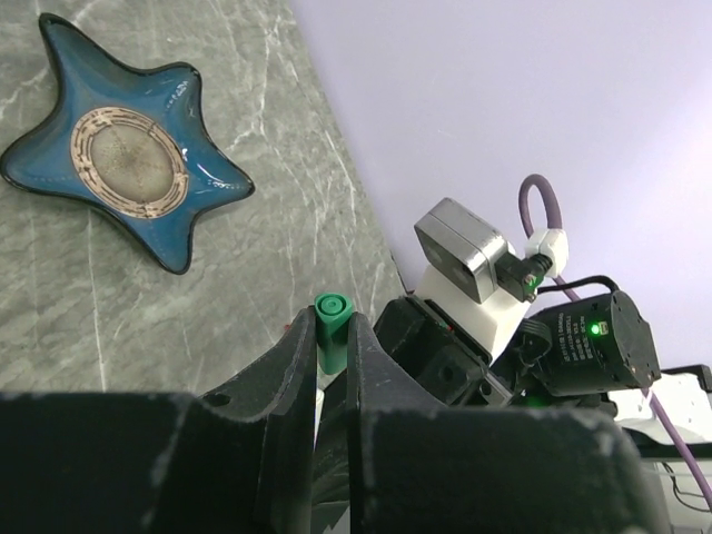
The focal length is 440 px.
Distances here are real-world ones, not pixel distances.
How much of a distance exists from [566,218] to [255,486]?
2.197 ft

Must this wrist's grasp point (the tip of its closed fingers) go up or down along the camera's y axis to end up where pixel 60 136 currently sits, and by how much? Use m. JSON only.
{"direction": "up", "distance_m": 0.123}

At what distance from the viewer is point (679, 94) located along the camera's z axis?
0.526 meters

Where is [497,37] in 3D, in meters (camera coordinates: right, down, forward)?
(0.198, -0.321, 0.596)

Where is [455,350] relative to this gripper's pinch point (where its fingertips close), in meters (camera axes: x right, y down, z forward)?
(0.055, 0.022, 0.063)

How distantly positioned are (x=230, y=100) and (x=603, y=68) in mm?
472

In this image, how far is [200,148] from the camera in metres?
0.435

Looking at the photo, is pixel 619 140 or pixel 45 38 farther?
pixel 619 140

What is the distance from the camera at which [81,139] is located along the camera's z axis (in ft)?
1.181

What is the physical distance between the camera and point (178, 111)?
1.410 ft

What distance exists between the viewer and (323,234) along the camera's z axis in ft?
1.975

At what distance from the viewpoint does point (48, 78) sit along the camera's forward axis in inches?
14.16

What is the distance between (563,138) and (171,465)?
26.43 inches

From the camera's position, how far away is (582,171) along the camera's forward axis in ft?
1.985

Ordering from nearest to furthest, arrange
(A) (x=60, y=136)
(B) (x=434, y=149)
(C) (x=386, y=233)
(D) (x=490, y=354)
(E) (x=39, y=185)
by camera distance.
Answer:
(D) (x=490, y=354) < (E) (x=39, y=185) < (A) (x=60, y=136) < (B) (x=434, y=149) < (C) (x=386, y=233)

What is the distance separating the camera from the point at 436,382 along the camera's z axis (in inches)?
8.28

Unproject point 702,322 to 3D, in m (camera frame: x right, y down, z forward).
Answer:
(0.485, 0.073, 0.600)

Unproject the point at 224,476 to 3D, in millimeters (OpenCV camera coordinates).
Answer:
(-16, 25, 53)

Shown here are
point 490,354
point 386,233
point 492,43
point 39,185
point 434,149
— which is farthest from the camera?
point 386,233

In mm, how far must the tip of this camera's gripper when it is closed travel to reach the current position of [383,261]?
566

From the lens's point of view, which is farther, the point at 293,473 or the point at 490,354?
the point at 490,354

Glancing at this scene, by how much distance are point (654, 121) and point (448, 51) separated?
0.289m

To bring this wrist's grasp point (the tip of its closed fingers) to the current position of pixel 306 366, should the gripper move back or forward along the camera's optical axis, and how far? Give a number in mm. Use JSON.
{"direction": "back", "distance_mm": 48}

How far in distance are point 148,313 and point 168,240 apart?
2.59 inches

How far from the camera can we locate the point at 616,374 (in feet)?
0.773

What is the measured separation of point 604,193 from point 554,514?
2.207ft

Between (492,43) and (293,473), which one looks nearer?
(293,473)
